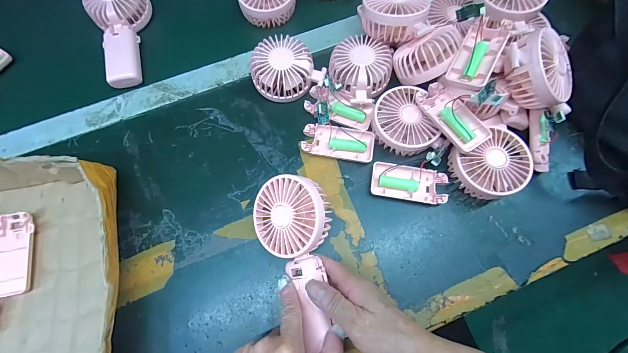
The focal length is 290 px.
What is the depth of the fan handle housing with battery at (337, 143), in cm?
38.7
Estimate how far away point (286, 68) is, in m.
0.38
